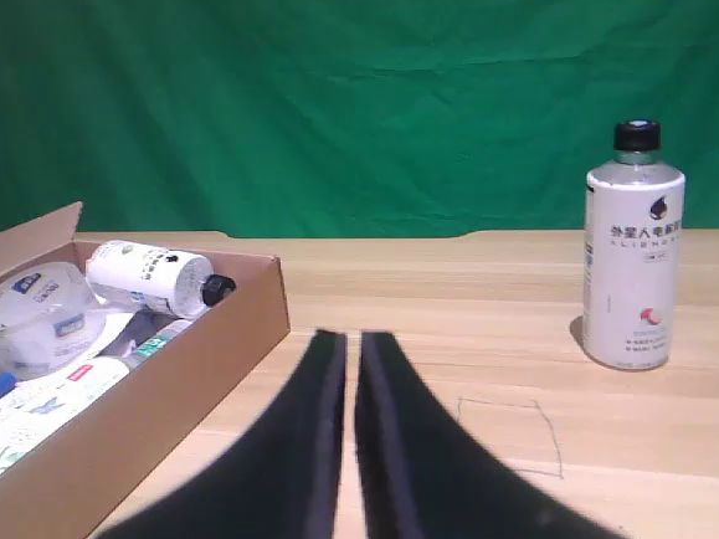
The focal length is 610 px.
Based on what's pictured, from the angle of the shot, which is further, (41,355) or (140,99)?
(140,99)

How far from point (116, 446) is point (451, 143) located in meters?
0.760

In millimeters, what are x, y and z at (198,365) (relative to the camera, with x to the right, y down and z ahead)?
(-123, 74, 471)

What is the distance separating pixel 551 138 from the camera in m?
0.972

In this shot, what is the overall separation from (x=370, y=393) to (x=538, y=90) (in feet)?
3.081

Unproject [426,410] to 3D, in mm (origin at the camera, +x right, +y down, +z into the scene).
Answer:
(10, 20, 89)

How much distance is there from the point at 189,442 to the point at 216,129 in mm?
747

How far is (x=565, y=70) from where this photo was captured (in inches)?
36.30

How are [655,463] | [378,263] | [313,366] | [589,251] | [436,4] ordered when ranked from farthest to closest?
[436,4] > [378,263] > [589,251] > [655,463] > [313,366]

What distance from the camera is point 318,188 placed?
1111 mm

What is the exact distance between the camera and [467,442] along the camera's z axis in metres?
0.082

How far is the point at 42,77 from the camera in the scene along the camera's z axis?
1.092 m

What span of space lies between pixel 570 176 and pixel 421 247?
0.377 m

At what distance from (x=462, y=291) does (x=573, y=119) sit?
45.9cm

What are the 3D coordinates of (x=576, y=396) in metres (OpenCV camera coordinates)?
(0.162, 0.095, 0.467)

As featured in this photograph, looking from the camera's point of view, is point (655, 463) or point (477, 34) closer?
point (655, 463)

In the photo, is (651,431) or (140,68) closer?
(651,431)

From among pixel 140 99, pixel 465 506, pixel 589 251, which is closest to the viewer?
pixel 465 506

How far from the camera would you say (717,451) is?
15.88 inches

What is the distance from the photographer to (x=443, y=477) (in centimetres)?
7.2

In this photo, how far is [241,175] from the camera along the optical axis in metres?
1.126

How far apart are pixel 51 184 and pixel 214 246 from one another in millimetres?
554

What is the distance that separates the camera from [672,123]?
92.3 cm
